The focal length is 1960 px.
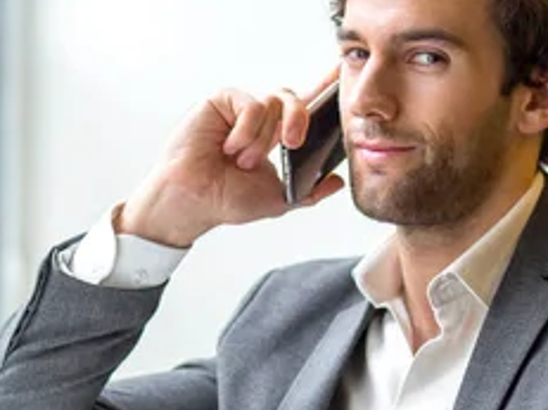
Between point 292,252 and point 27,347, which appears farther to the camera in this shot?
point 292,252

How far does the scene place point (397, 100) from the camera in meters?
2.02

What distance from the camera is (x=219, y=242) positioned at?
3.50m

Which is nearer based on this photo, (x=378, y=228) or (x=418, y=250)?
(x=418, y=250)

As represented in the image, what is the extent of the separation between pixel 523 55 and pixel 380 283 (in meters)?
0.30

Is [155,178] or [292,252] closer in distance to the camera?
[155,178]

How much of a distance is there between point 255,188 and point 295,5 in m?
1.49

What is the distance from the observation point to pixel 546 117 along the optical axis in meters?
2.11

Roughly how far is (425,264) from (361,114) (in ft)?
0.56

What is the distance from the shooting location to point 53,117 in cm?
363

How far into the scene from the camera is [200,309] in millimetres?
3521

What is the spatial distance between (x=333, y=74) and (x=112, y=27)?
5.03 ft

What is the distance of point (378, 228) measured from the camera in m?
3.40

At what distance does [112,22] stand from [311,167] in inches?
64.0

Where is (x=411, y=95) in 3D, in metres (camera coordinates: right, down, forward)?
(0.14, -0.11, 2.03)

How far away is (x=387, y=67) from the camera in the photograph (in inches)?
79.3

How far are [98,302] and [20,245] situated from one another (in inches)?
67.9

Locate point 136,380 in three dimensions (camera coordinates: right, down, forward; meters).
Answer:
(-0.15, 0.19, 2.08)

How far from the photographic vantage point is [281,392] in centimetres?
193

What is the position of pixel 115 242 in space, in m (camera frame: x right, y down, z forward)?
(-0.16, 0.04, 1.96)

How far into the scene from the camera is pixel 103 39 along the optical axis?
3.62 metres
